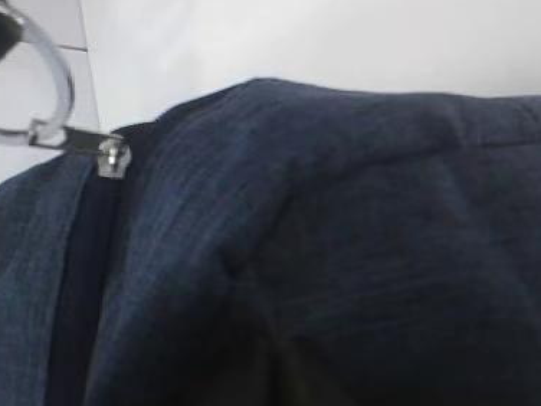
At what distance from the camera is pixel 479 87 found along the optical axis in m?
0.253

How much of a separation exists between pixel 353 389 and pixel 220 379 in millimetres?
22

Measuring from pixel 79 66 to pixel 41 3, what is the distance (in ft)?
0.177

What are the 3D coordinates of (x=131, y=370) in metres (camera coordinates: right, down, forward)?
(-0.020, 0.025, 0.104)

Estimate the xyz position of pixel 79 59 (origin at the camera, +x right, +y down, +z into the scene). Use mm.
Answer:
(-144, -108, 534)

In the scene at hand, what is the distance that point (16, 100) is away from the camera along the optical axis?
50.5 centimetres

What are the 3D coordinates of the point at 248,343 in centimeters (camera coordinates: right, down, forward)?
(-0.3, 2.2, 10.8)

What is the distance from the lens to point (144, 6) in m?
0.447

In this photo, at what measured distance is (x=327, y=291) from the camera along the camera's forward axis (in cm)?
11.1

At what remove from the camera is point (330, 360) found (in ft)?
0.358

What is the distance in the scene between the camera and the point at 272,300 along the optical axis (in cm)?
10.8

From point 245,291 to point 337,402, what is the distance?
23 mm

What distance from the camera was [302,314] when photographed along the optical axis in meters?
0.109

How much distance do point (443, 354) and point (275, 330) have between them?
28mm

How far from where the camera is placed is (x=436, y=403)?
112 millimetres

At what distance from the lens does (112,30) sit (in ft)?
1.583

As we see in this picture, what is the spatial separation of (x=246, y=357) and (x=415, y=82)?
0.194 metres
